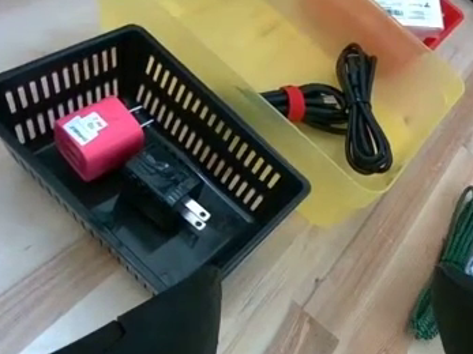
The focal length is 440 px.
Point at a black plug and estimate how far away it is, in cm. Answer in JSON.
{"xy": [161, 184], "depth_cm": 25.5}
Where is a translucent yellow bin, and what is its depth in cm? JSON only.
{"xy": [255, 21], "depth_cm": 41.2}
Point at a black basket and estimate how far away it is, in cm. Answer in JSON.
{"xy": [119, 64], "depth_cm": 28.3}
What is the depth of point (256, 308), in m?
0.276
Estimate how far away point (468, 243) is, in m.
0.365
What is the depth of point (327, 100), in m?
0.366
